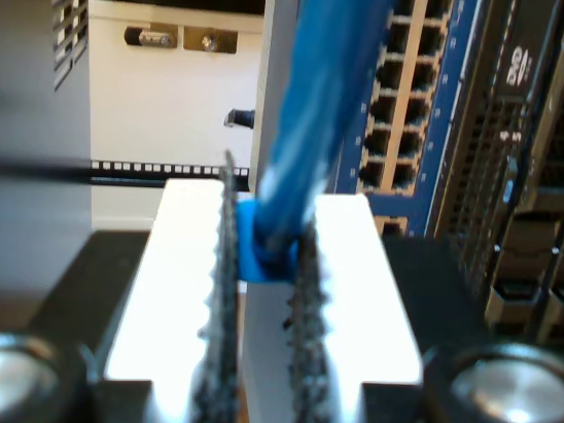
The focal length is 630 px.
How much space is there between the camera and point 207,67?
9.294 feet

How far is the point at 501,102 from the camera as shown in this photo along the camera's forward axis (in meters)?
0.254

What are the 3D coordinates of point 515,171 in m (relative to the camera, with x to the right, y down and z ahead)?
(0.099, -0.017, 0.268)

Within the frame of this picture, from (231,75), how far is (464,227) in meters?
2.675

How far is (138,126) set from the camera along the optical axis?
2.877m

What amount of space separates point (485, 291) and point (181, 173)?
826 mm

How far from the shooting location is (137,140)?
2902mm

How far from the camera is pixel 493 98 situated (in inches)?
9.97

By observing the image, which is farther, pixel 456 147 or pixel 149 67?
pixel 149 67

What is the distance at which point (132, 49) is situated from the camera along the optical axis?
2750mm

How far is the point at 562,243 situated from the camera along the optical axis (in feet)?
0.940

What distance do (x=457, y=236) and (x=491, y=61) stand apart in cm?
7.8

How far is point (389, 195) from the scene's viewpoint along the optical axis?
0.905 ft

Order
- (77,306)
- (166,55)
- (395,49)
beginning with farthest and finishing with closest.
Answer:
(166,55), (395,49), (77,306)

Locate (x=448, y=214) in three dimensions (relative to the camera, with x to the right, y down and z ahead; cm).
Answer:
(7.3, 0.1, 27.7)

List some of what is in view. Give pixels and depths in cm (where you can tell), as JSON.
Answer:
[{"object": "blue network switch", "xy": [410, 120], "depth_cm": 26.4}, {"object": "cable", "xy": [319, 99]}]

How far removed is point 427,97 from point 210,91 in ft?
8.824

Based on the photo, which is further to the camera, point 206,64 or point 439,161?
point 206,64
